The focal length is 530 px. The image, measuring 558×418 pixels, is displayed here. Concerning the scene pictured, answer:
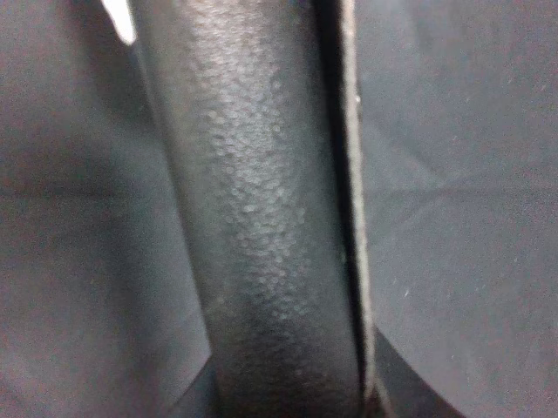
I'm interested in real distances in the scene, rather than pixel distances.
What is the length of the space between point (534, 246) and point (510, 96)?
103mm

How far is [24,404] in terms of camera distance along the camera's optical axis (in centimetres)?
31.0

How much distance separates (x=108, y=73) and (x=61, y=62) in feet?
0.08

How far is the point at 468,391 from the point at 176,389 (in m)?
0.20

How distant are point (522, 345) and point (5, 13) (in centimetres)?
38.0

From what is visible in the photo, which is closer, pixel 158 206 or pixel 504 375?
pixel 158 206

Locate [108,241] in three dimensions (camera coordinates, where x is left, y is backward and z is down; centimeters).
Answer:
(9.8, -30.5, 1.8)

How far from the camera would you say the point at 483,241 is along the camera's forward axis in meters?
0.35

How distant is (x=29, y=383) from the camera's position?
30.9cm

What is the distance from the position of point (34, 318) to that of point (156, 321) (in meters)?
0.07

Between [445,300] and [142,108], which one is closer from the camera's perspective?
[142,108]

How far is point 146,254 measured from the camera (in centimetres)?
31.1

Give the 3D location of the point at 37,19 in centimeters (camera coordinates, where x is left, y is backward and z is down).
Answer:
(12.6, -27.9, -9.9)

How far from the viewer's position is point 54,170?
11.55 inches

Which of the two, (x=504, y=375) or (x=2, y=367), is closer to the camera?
(x=2, y=367)

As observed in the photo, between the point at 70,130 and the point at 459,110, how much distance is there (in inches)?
9.10

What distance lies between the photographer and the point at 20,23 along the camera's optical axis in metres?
0.28

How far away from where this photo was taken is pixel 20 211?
293mm

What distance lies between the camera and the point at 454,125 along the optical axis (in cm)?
33.6

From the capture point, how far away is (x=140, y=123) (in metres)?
0.30

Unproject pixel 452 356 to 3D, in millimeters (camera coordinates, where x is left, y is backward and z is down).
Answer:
(-117, -364, 100)
